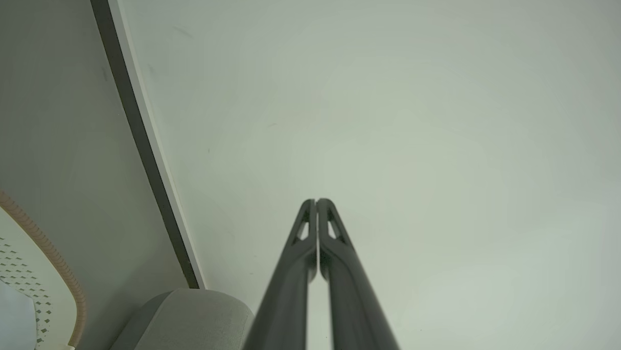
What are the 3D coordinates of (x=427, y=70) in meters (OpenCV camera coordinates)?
(0.262, -0.234, 0.562)

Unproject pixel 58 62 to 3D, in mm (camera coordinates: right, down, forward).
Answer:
(-487, -218, 461)

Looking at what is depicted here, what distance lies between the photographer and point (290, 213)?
0.759 m

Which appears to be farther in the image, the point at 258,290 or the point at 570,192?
the point at 258,290

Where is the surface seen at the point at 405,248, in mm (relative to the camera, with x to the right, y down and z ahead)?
(312, 241, 800)

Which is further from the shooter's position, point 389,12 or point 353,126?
point 353,126

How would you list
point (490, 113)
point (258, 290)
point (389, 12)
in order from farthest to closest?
point (258, 290) > point (490, 113) > point (389, 12)

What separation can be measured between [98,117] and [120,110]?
0.070 metres

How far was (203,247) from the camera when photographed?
0.841 meters

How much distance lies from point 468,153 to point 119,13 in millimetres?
881

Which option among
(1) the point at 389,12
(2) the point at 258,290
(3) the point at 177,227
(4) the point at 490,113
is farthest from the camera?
(2) the point at 258,290

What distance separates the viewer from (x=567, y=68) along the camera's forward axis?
1.737 ft

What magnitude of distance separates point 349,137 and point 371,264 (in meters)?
0.461

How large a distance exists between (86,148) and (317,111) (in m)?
0.521

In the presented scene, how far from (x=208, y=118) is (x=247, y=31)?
0.225 m

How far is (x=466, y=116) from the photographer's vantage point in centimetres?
60.0

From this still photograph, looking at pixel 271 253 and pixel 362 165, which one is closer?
pixel 362 165

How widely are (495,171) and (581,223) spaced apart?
0.366m

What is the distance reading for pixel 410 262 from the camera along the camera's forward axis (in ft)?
2.709

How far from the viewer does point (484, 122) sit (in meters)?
0.602

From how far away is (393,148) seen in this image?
650mm

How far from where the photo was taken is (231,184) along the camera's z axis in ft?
2.367

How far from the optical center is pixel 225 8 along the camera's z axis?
0.525m
